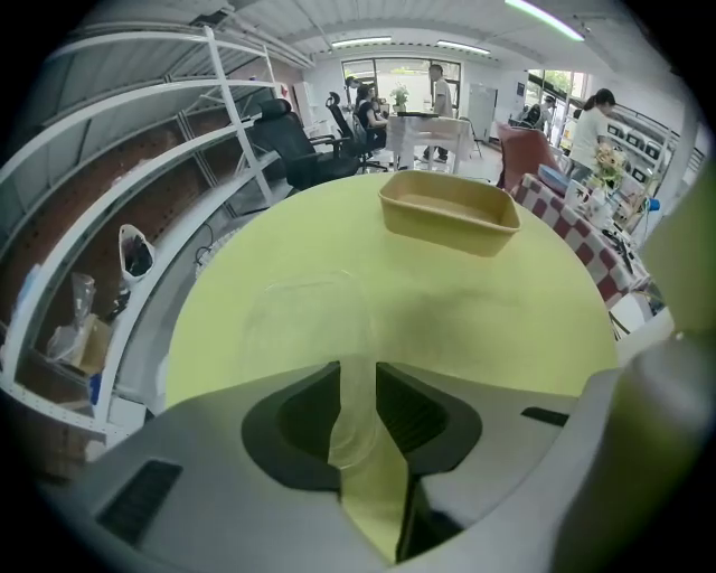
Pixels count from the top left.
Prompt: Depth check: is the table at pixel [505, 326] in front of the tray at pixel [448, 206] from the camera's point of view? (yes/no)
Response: Yes

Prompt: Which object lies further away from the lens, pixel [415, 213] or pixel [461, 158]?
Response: Pixel [461, 158]

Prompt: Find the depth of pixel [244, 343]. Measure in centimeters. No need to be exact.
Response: Approximately 15 cm

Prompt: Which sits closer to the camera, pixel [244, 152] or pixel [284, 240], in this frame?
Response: Pixel [284, 240]

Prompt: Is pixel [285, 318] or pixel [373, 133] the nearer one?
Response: Pixel [285, 318]

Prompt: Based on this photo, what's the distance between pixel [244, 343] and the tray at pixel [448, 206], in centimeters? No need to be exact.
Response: Approximately 33 cm

